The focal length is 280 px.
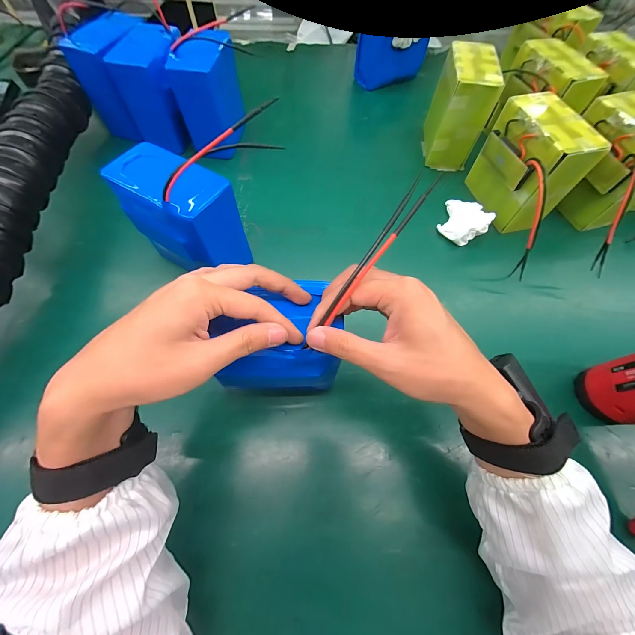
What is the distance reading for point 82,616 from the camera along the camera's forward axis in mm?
161

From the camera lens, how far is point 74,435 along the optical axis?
0.511ft

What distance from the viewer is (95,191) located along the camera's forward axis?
0.481m

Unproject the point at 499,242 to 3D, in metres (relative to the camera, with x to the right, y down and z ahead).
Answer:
(0.313, -0.129, 0.476)

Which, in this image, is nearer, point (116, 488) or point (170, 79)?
point (116, 488)

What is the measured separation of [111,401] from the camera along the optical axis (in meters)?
0.154

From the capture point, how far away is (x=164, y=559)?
21.4 cm

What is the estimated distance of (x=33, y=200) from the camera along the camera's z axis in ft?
1.247

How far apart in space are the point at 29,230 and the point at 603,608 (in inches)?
27.10

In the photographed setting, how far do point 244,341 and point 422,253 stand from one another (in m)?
0.379

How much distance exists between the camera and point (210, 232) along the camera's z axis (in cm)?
32.8

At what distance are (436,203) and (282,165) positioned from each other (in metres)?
0.319

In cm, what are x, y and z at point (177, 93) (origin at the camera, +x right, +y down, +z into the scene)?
(-23.1, -37.0, 45.6)

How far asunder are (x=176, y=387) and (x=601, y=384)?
449mm

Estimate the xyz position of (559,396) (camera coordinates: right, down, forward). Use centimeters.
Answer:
(32.0, 10.5, 36.5)

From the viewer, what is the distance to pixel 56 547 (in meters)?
0.154

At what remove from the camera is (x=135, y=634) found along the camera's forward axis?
0.190 meters

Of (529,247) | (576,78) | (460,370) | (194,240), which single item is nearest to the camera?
(460,370)

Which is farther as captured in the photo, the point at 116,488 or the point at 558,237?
the point at 558,237

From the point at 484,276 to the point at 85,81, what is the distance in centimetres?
75.4

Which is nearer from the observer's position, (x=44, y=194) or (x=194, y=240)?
(x=194, y=240)

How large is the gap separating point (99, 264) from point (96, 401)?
0.457 metres

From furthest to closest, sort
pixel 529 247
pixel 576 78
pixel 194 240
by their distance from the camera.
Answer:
pixel 576 78, pixel 529 247, pixel 194 240
